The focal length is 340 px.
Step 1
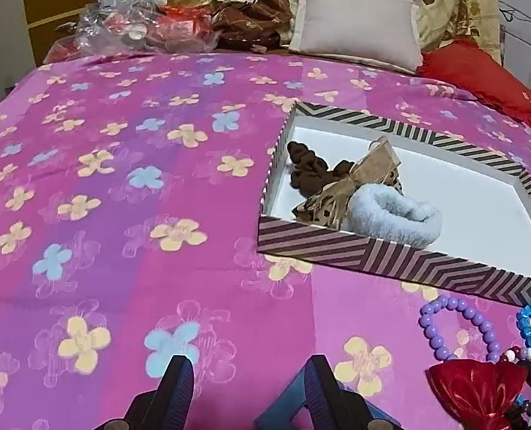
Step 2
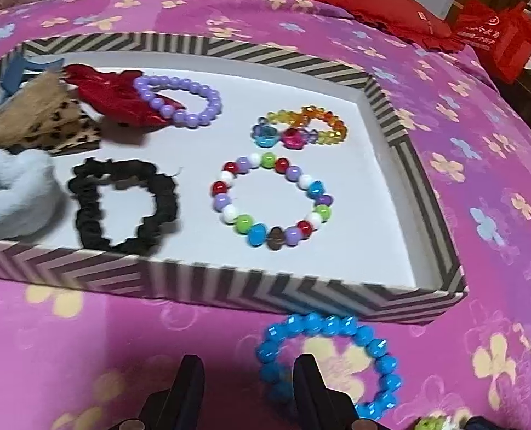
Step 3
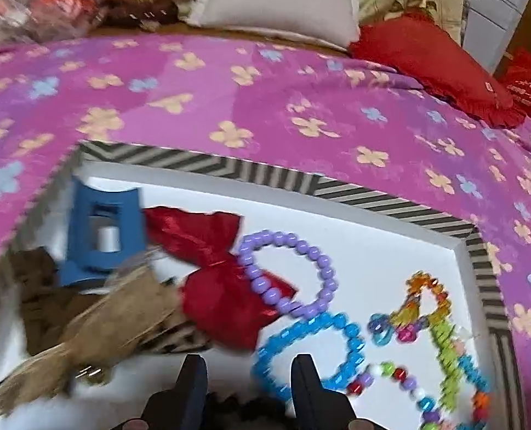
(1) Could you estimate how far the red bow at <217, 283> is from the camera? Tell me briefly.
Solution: It's about 0.167 m away.
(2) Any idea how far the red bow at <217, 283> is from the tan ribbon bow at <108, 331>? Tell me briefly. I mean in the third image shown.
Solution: My estimate is 0.060 m.
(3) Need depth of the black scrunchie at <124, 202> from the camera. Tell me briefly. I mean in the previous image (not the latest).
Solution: It's 0.171 m away.
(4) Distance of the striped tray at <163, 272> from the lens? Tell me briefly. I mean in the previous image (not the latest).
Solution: It's about 0.118 m away.
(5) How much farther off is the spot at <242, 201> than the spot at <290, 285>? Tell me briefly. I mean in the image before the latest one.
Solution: By about 0.064 m.
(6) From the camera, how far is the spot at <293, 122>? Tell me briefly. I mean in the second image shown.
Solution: Roughly 0.232 m.
